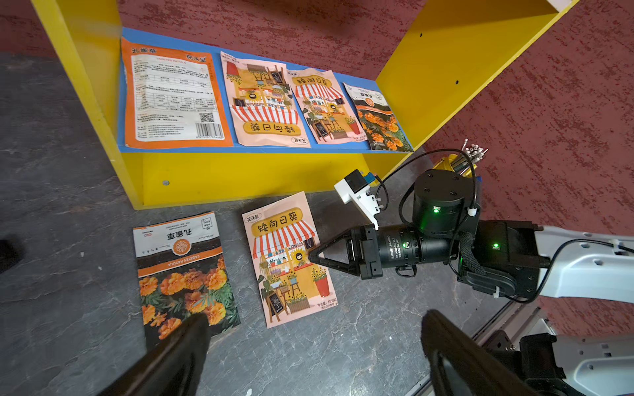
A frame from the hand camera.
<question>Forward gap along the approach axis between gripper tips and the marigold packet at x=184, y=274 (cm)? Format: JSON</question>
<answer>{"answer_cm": 18.3}</answer>
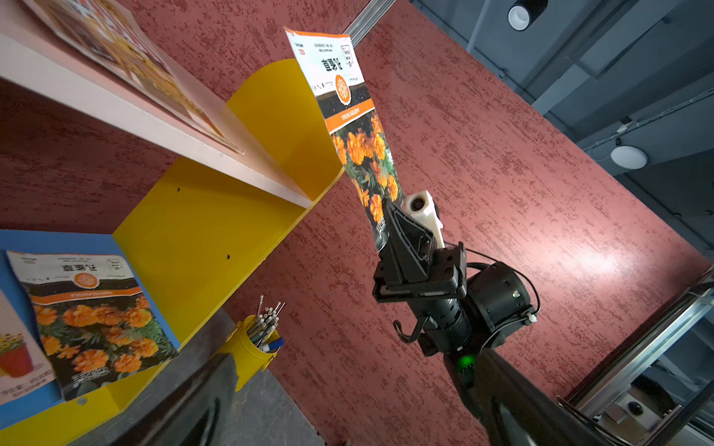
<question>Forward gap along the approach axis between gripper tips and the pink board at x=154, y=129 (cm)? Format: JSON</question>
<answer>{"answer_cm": 6.6}</answer>
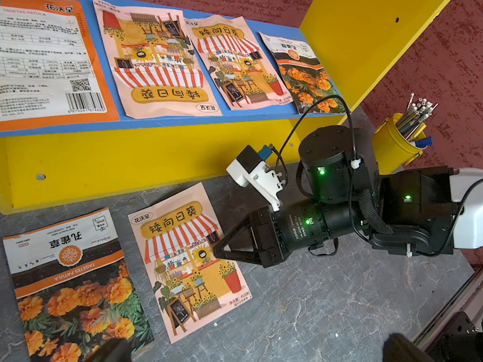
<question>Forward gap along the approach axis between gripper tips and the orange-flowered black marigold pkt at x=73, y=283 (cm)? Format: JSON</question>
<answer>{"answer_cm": 17.5}</answer>
